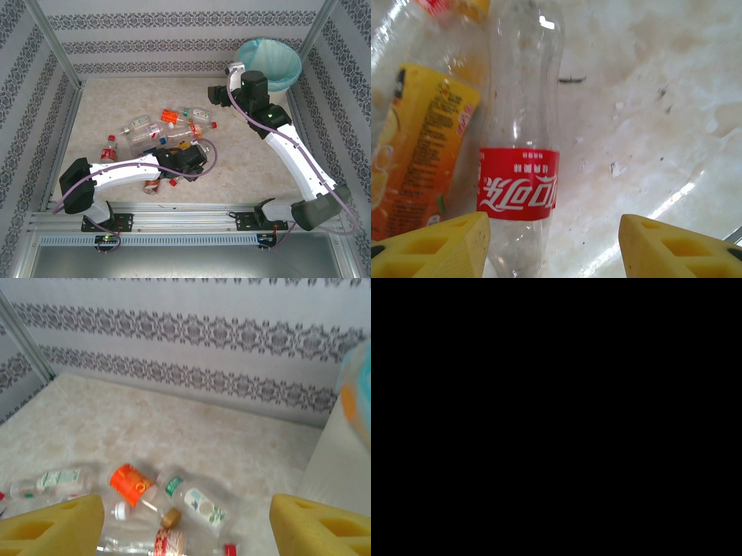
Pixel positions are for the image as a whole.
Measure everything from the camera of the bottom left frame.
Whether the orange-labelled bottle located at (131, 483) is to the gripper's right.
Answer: No.
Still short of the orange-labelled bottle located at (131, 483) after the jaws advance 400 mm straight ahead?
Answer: No.
